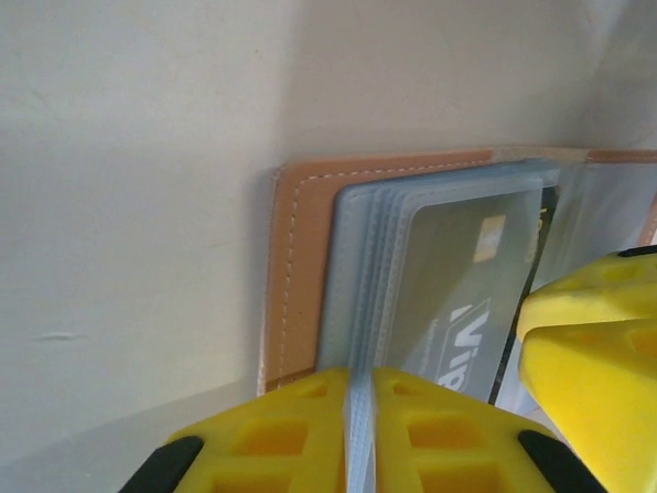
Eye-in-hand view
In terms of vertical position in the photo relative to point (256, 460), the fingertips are further up.
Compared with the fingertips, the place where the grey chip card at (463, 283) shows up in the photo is higher.
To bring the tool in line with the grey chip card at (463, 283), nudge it right.
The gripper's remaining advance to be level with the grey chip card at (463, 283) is 0.02 metres.
